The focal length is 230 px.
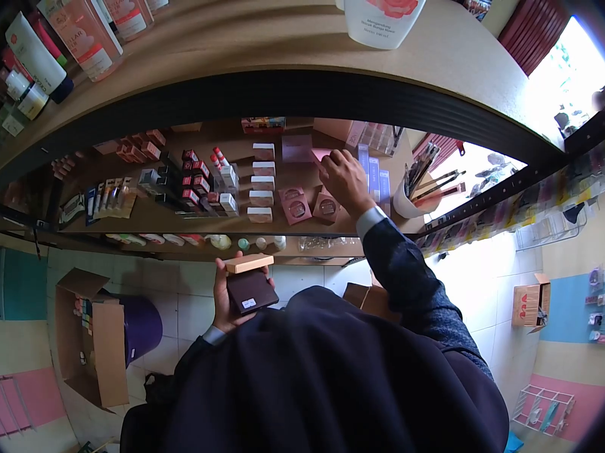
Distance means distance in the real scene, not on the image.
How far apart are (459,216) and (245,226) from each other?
1.493 feet

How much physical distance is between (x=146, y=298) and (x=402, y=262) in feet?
5.129

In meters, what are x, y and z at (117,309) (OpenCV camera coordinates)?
(-0.768, 0.343, 0.697)

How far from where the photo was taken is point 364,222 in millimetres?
414

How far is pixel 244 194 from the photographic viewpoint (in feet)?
1.726

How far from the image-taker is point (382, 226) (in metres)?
0.392

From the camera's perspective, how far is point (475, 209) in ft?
1.119

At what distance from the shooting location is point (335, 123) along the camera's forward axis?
0.538 m

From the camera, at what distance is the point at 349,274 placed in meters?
1.286

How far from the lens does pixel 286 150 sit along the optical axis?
1.782 feet

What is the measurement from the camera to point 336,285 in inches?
51.57

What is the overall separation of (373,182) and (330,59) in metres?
0.459

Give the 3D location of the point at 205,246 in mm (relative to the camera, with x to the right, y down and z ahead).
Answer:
(-398, 82, 892)

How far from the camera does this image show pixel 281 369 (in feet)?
0.669

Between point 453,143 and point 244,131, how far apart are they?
39.60 inches

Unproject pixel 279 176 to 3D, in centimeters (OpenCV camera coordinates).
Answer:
(-5.2, -11.6, 53.1)

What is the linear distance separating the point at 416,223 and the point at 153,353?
1.633 meters
